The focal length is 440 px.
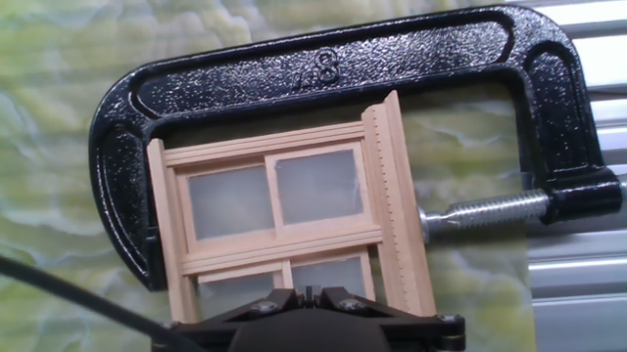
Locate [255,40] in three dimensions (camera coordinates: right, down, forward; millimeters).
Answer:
(-39, -84, 283)

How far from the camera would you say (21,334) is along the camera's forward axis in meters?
0.280

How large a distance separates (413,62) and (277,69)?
3.21 inches

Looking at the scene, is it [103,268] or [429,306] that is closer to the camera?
[429,306]

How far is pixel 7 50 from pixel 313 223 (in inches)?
9.05

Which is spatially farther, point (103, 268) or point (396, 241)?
point (103, 268)

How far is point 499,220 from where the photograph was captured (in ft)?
0.817

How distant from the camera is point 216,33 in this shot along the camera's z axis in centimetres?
28.4

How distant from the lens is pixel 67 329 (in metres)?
0.279

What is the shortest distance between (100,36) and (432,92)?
0.215 meters

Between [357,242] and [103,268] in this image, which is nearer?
[357,242]

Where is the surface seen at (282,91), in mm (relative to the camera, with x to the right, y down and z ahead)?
(-20, -49, 266)

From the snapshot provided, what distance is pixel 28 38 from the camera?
289 mm

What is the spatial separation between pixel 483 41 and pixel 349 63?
0.263ft

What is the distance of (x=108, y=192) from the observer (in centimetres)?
26.2

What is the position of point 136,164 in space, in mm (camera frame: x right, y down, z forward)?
(-106, -4, 262)

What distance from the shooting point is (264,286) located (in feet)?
0.883

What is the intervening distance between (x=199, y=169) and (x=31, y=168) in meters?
0.115

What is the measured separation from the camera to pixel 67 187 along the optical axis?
0.283 meters

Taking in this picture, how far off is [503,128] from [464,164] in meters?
0.032

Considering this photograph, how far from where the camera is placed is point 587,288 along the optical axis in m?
0.268
